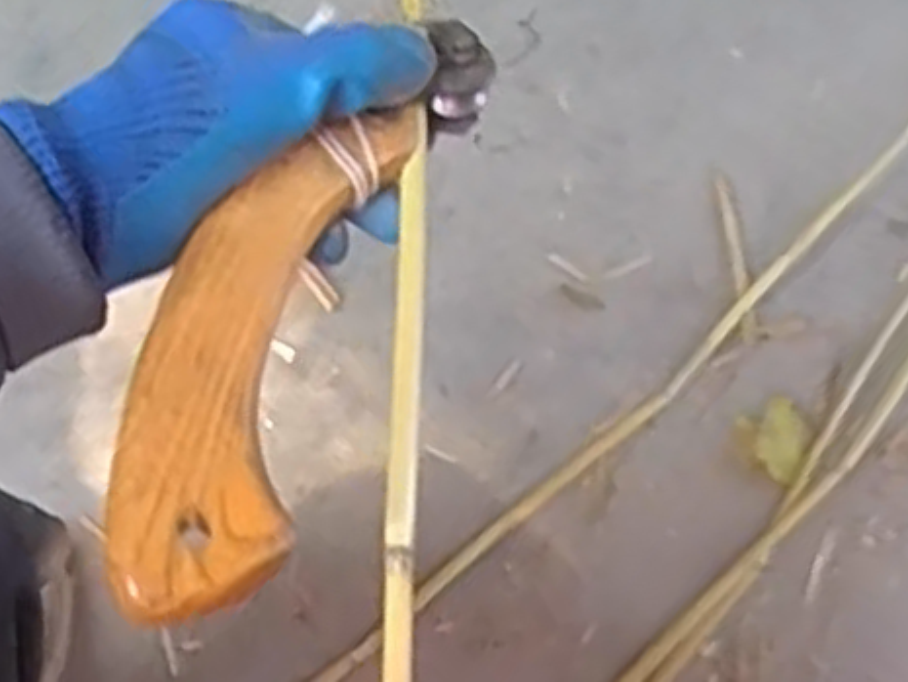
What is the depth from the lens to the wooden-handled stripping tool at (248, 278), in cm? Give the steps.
Opposite edges: (430, 19), (168, 625)
True span across the line of sight ≈ 20.8 cm
Span in pixels = √((430 − 168)² + (625 − 19)²) = 660 px
Focal length ≈ 1350 px
Distance from the camera = focal length × true span / span in pixels = 1350 × 20.8 / 660 = 42.5 cm
